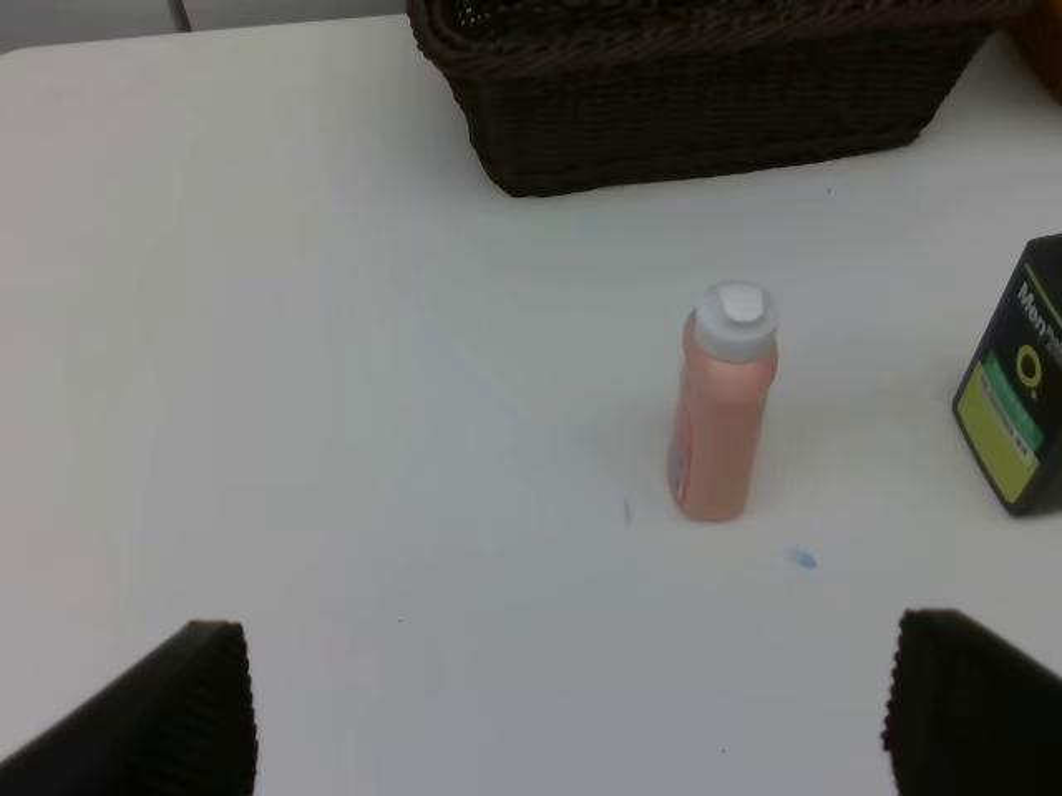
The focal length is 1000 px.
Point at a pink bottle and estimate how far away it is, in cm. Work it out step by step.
Location: (725, 407)
Opposite edges: (678, 395), (763, 406)
Span in pixels = sqrt((763 - 678)^2 + (406 - 395)^2) = 86 px
Physical span: about 3.2 cm
Distance from the camera = focal length * physical span / span in pixels = 1000 * 3.2 / 86 = 37.2 cm
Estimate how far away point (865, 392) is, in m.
0.466
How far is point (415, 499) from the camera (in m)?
0.436
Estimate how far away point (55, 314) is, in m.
0.519
